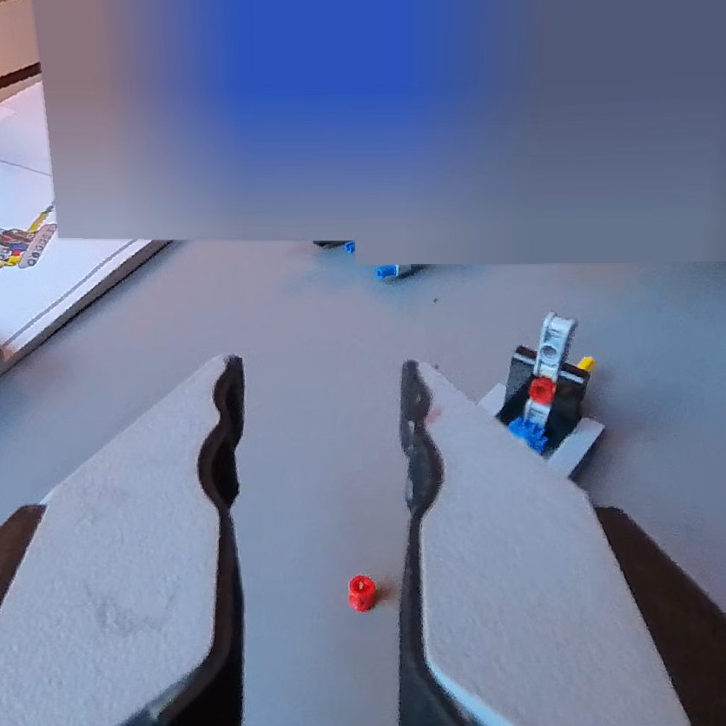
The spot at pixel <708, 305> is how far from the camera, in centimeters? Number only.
31.4
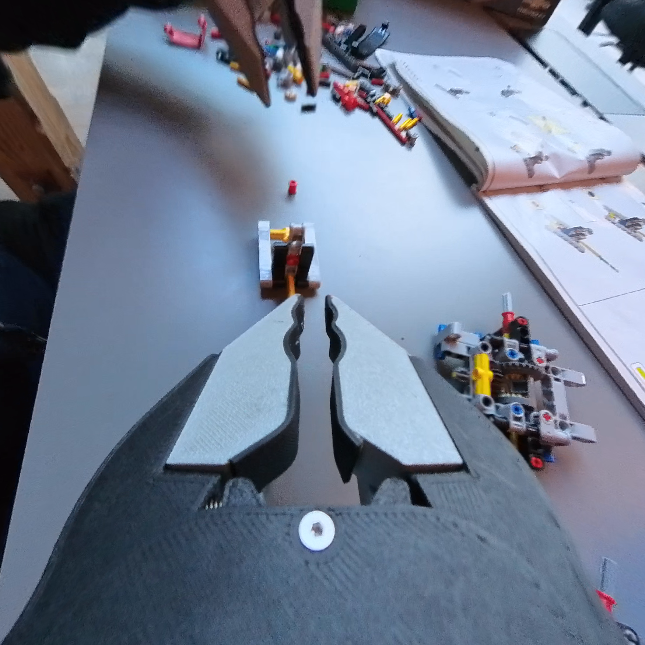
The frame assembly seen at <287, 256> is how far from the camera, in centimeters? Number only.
18.1
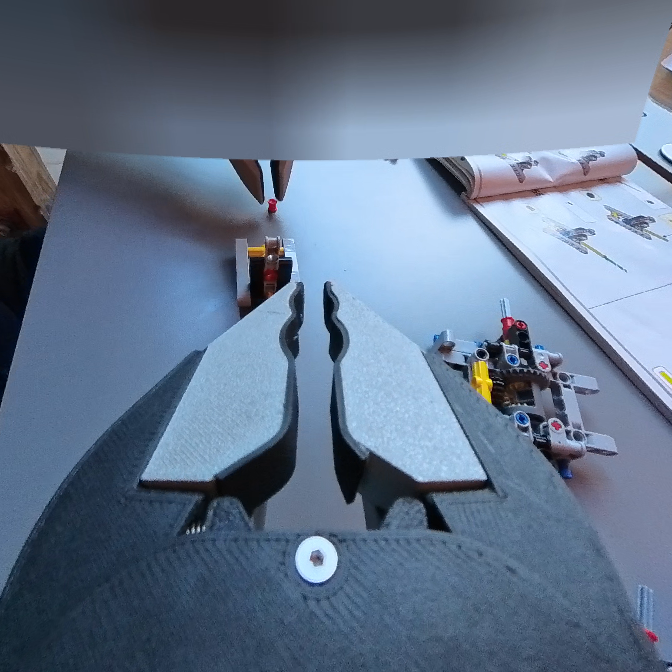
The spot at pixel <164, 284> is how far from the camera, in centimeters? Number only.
21.7
